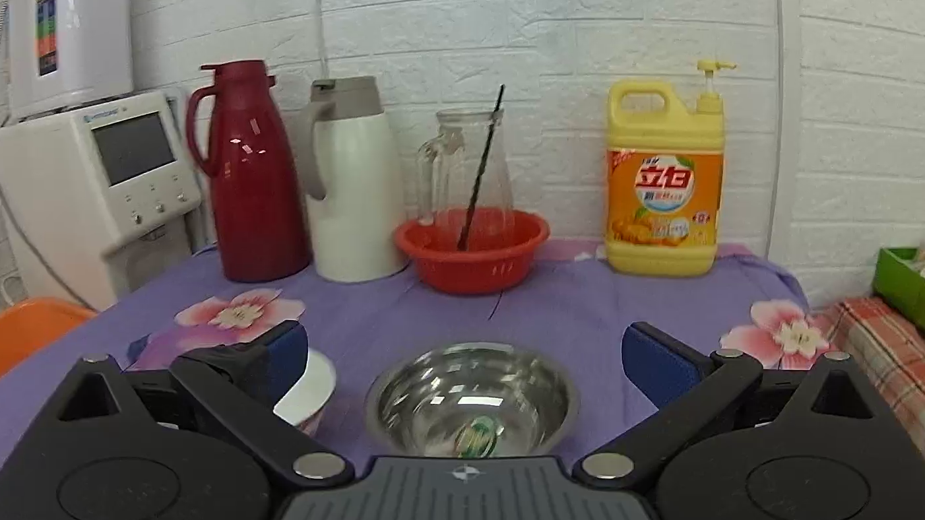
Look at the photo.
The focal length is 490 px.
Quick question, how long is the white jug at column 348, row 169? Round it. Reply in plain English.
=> The actual length of the white jug at column 348, row 169 is close to 10 inches.
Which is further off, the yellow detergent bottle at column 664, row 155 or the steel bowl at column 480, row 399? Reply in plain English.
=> As for the yellow detergent bottle at column 664, row 155 and the steel bowl at column 480, row 399, the farther away is the yellow detergent bottle.
